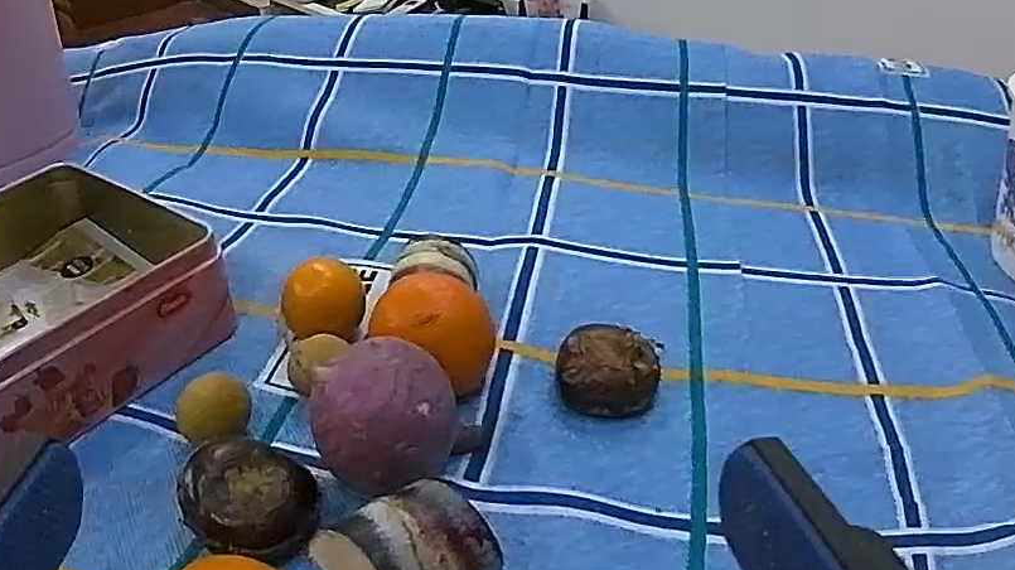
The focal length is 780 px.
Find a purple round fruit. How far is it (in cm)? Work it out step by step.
Position in the image: (383, 414)
Endpoints: (320, 456), (449, 379)
Size in pixels = sqrt((449 - 320)^2 + (456 - 379)^2) = 150 px
True size ≈ 4.6 cm
Distance from the camera = focal length * true size / size in pixels = 780 * 4.6 / 150 = 23.9 cm
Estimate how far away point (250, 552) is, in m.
0.211
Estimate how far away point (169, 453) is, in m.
0.267
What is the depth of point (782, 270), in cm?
34.0
